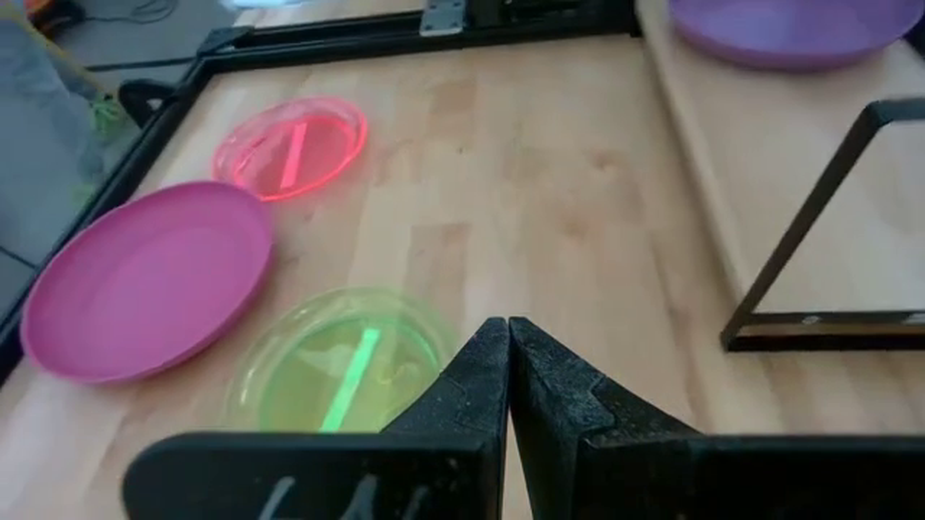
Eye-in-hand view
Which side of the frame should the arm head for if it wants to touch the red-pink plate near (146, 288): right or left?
left
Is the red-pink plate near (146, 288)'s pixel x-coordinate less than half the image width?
yes
